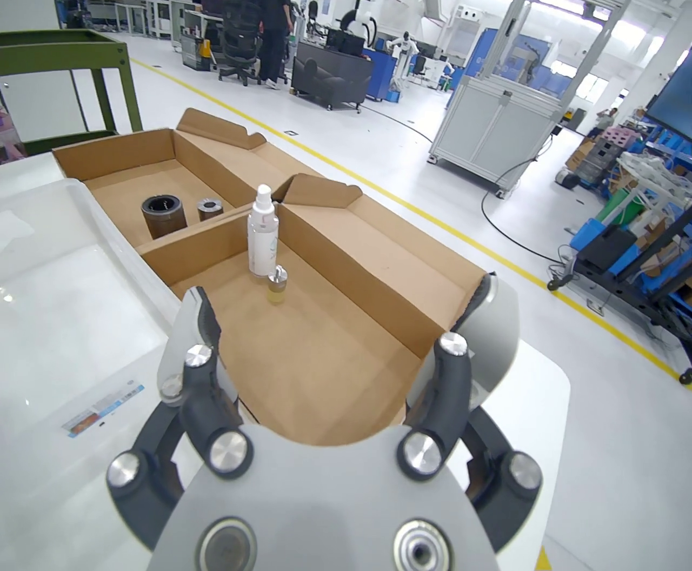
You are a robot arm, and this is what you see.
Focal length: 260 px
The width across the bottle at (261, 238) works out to 4.0 cm.
